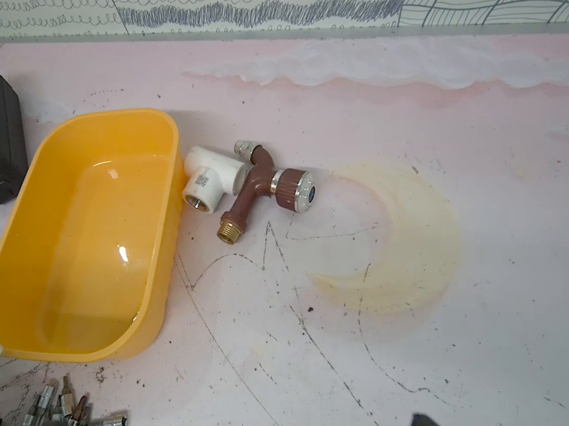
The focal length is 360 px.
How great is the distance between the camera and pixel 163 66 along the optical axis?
0.502m

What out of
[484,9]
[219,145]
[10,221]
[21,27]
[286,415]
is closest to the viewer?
[286,415]

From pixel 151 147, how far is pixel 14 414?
28.8 cm

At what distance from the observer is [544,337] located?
306 millimetres

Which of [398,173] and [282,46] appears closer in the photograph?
[398,173]

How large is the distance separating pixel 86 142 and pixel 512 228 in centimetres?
44.0

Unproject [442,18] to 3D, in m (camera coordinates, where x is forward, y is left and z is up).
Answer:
(0.501, -0.194, 0.227)

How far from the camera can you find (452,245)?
13.64 inches

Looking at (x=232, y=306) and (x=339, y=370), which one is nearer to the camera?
(x=339, y=370)

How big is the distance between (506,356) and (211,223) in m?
0.274

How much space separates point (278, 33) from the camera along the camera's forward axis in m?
0.524

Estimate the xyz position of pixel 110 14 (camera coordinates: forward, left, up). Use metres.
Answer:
(0.546, 0.277, 0.293)

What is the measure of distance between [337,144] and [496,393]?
0.828ft

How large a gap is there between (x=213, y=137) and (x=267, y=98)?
8.2cm

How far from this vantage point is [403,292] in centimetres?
32.8

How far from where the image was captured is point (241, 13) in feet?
1.717

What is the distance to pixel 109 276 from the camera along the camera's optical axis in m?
0.348

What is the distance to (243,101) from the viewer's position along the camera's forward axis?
0.454 m

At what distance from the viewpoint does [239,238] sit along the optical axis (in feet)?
1.190

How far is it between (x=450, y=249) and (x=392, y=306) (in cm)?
7.4

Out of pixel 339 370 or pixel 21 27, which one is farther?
pixel 21 27

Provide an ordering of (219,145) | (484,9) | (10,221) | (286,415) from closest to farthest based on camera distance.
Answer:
(286,415)
(10,221)
(219,145)
(484,9)

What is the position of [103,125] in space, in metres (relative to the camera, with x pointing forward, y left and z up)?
(0.383, 0.204, 0.092)
